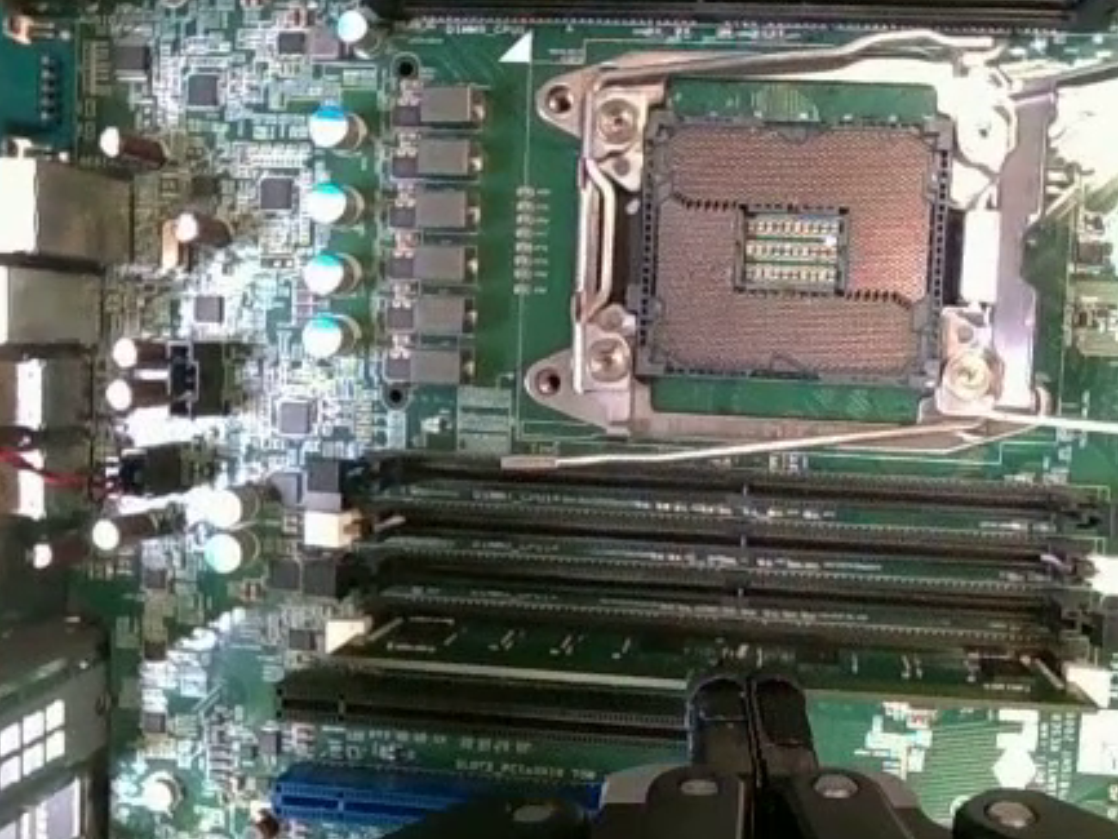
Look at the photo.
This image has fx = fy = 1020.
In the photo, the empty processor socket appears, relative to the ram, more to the right.
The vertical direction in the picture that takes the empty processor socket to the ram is down.
